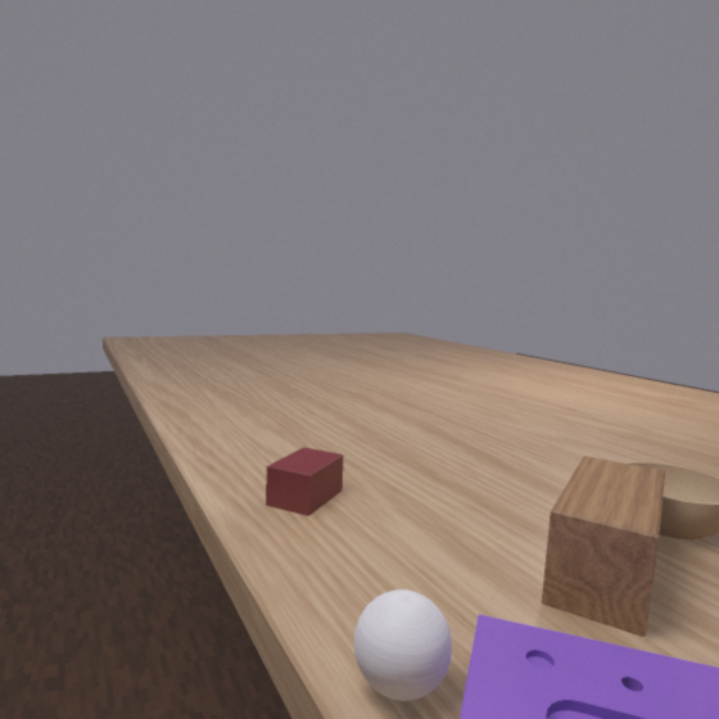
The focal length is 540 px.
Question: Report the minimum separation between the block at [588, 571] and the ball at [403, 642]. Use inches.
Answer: 3

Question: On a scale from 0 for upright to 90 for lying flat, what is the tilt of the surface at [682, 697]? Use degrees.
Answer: 90

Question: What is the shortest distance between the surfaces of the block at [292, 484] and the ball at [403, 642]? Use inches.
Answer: 6

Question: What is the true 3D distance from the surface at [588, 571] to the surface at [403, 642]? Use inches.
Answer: 5

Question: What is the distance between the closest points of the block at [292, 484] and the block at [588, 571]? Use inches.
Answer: 6

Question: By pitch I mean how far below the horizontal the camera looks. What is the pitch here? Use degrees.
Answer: 9

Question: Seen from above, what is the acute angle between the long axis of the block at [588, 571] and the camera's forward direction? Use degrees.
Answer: 30

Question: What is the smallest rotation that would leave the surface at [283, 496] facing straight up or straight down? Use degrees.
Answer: 90

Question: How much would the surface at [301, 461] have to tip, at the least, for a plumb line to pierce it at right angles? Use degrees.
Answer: 0

